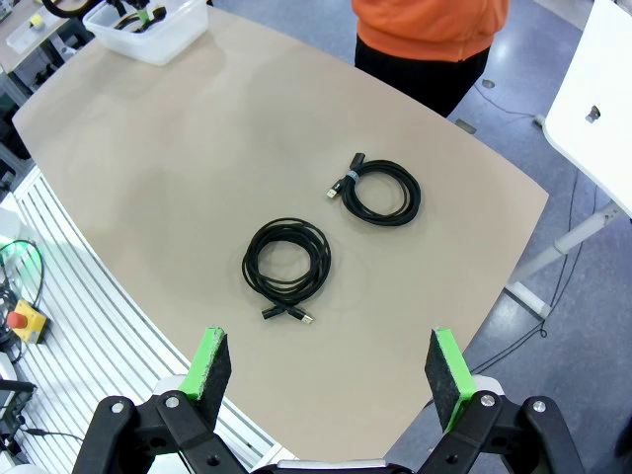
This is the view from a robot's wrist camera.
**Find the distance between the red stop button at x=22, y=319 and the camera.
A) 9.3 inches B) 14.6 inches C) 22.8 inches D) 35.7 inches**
C

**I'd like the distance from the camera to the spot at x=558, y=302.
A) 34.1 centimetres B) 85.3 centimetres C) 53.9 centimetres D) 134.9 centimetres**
D

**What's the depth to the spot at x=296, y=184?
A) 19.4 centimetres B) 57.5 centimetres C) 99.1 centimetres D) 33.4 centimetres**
B

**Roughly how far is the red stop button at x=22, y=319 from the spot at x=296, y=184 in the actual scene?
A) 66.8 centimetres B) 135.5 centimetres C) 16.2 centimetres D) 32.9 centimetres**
A

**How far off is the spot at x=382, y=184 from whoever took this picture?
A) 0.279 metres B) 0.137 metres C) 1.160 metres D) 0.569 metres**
D

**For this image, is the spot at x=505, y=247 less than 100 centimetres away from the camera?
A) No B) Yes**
B

